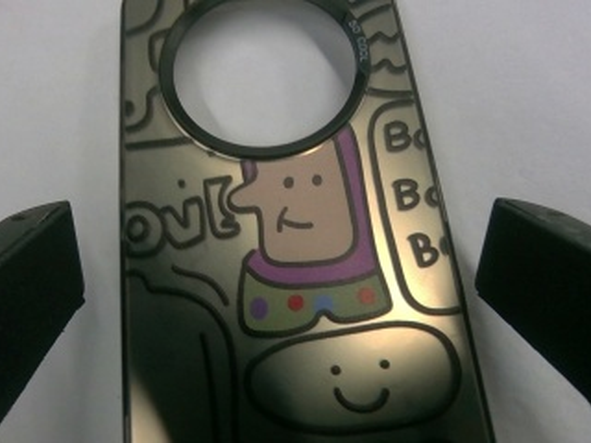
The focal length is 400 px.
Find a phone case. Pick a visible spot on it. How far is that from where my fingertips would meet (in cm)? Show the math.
Where the fingertips would meet: pixel (282, 244), depth ≈ 11.2 cm
Phone case: pixel (298, 336), depth ≈ 8.8 cm
Ahead = object depth − fingertip depth = 8.8 − 11.2 = -2.4 cm
Right of the fingertips ≈ 0.2 cm
Down from the fingertips ≈ 1.9 cm
Distance = √(ahead² + right² + down²) = √((-2.4)² + 0.2² + 1.9²) = 3.1 cm
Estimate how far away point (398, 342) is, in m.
0.09
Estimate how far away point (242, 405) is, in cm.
8.5
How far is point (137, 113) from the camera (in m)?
0.10
